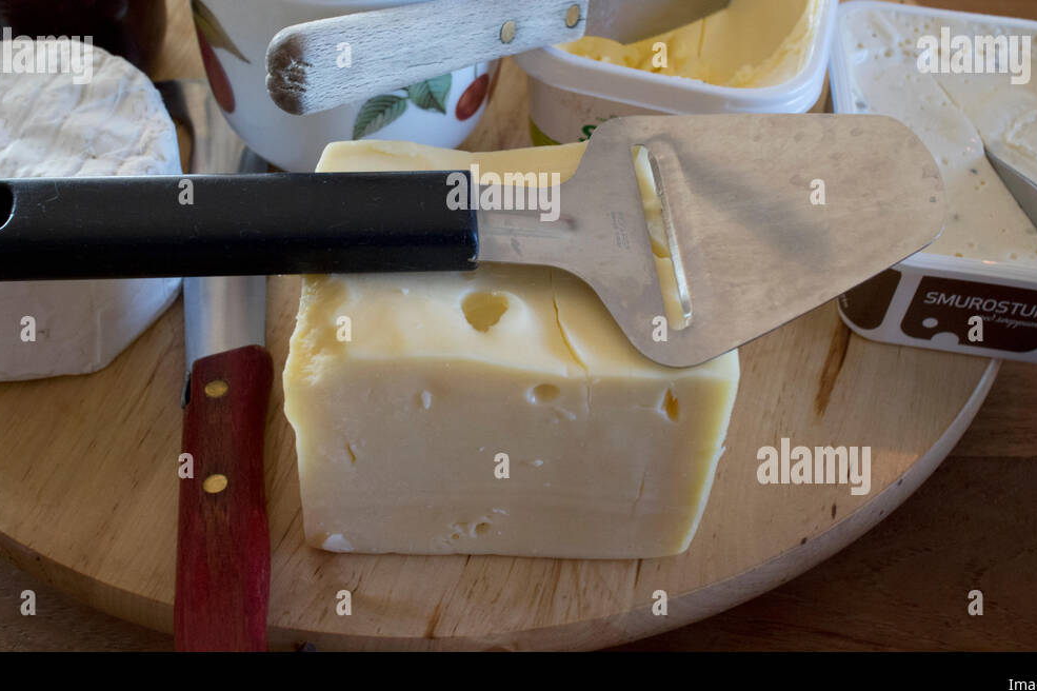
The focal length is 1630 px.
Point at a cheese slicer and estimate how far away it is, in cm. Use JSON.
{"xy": [594, 230], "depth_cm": 37.6}
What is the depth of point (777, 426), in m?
0.431
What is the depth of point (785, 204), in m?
0.383
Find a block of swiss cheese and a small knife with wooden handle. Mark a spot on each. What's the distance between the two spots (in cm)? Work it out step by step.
Block of swiss cheese: pixel (490, 405), depth ≈ 36.7 cm
Small knife with wooden handle: pixel (223, 420), depth ≈ 40.2 cm
Gap in the image plane ≈ 6.6 cm
Depth gap = 40.2 - 36.7 = 3.5 cm
Distance = √(gap in the image plane² + depth gap²) = √(6.6² + 3.5²) = 7.5 cm
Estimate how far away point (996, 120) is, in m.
0.474
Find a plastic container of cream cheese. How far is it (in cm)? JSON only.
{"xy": [983, 220], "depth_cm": 44.4}
